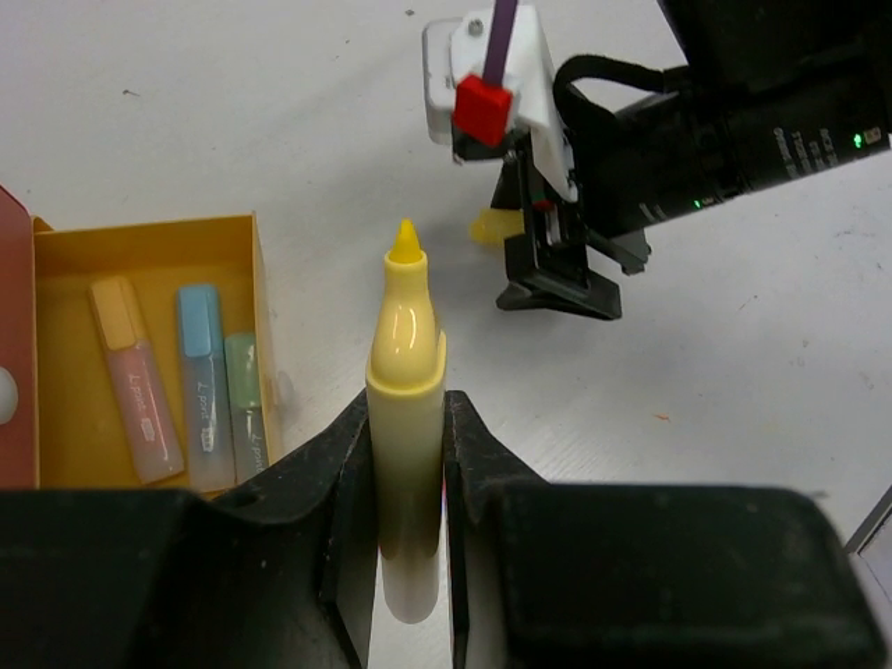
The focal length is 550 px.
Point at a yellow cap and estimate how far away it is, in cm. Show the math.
Location: (116, 307)
Endpoints: (108, 279), (128, 347)
Size in pixels = sqrt((128 - 108)^2 + (347 - 279)^2) = 71 px
Actual size: about 4.0 cm
Distance = focal length * actual size / size in pixels = 550 * 4.0 / 71 = 31.0 cm
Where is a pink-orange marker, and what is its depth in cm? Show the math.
Location: (144, 407)
Endpoints: (108, 279), (162, 477)
Size in pixels = sqrt((162 - 108)^2 + (477 - 279)^2) = 205 px
Actual size: about 11.2 cm
Distance = focal length * actual size / size in pixels = 550 * 11.2 / 205 = 30.0 cm
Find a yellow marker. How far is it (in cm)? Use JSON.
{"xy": [407, 361], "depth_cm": 9.5}
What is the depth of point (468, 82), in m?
0.186
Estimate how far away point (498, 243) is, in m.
0.365
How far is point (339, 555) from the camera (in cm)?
7.2
